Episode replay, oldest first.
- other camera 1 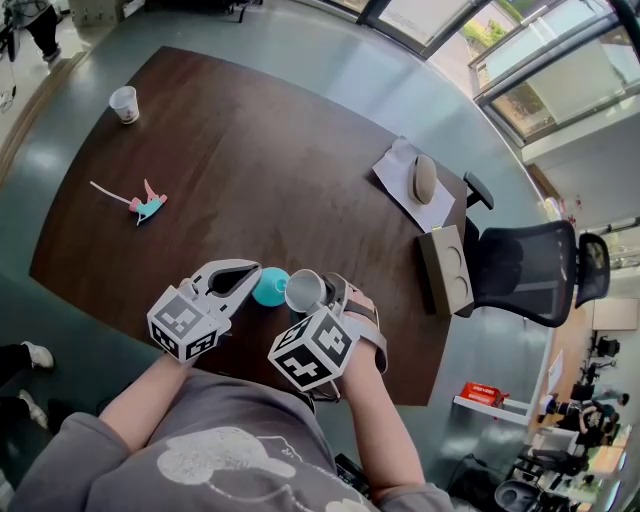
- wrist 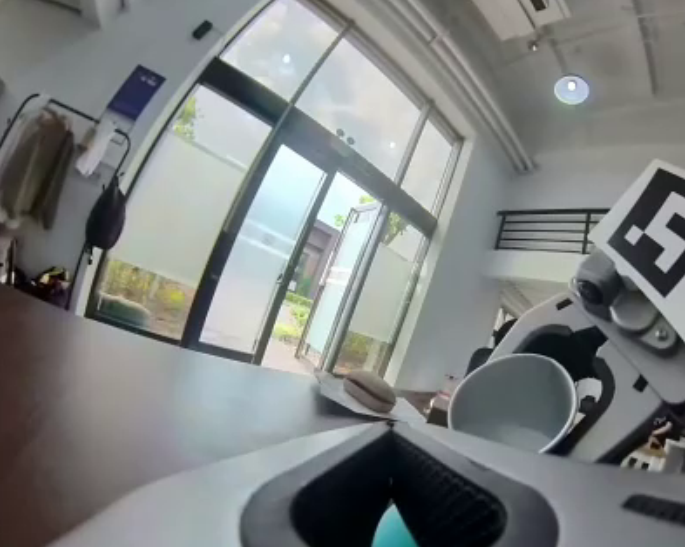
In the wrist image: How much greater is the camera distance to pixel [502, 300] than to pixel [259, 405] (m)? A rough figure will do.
4.2
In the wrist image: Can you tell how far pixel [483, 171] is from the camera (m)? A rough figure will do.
4.0
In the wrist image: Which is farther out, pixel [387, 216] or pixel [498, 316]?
pixel [498, 316]
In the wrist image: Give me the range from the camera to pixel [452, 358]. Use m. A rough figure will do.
3.9
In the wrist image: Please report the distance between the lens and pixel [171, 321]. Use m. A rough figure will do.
2.3
